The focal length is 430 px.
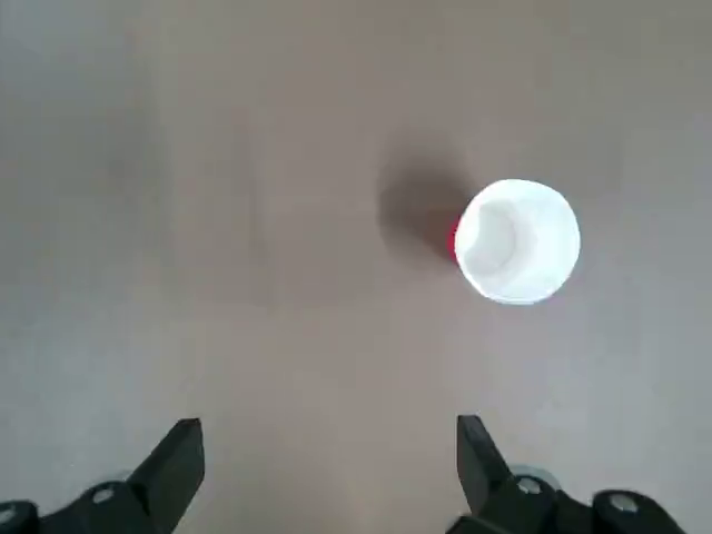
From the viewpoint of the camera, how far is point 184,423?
0.448 feet

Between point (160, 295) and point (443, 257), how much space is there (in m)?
0.231

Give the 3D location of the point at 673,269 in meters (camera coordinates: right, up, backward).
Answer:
(0.254, -0.001, -0.343)

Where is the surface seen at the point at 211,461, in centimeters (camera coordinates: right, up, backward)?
(-12.2, -16.1, -35.9)

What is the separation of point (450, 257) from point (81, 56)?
33.1 centimetres

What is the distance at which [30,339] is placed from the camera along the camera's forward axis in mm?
354

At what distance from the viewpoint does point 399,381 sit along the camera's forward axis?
0.353 m

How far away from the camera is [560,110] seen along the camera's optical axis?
1.100ft

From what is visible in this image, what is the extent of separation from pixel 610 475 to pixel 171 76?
1.584 feet

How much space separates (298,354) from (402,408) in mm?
96

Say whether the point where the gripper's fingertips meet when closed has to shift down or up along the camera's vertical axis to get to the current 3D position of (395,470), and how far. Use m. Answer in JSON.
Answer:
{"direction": "down", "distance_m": 0.113}

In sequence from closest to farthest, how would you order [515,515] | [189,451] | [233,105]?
[515,515], [189,451], [233,105]

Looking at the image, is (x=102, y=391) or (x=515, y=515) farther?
(x=102, y=391)

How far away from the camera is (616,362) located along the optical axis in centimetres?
34.9

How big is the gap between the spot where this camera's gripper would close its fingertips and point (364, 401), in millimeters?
206

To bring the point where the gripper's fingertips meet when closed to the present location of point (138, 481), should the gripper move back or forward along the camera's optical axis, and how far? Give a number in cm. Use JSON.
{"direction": "back", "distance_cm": 4.9}

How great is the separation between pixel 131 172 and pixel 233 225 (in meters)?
0.091

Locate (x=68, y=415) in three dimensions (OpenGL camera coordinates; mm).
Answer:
(-242, -123, -358)

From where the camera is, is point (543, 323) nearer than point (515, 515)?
No

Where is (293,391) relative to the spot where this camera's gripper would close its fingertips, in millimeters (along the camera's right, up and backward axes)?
(-44, -46, -199)

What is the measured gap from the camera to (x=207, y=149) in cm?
34.0

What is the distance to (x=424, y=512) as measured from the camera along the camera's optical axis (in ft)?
1.183

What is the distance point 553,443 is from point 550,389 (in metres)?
0.046

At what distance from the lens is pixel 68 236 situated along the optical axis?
0.347 metres

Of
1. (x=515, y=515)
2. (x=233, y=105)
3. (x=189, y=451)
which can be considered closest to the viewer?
(x=515, y=515)

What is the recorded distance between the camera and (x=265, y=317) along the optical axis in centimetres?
35.0
